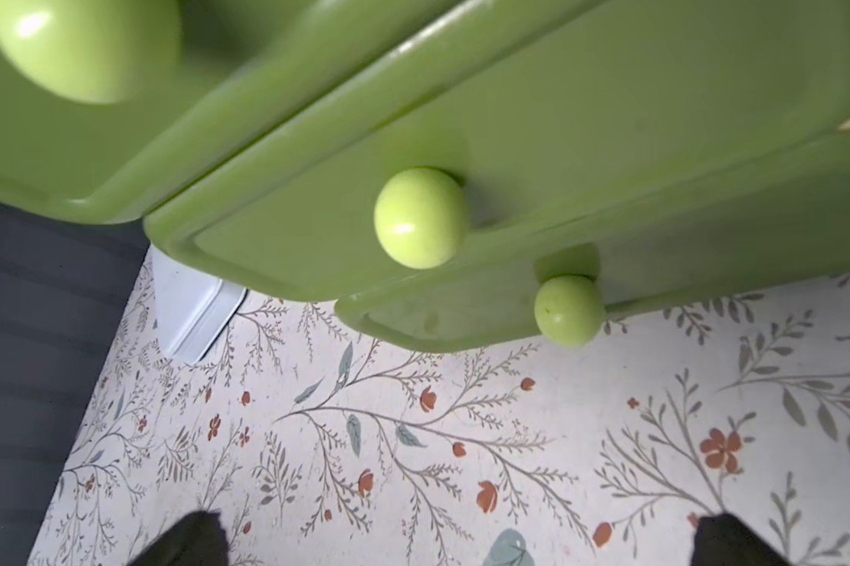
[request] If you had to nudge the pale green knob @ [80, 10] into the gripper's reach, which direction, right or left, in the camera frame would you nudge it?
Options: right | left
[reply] right
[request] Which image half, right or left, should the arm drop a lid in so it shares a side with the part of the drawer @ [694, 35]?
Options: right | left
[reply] right
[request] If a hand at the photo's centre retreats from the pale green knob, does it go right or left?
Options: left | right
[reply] right
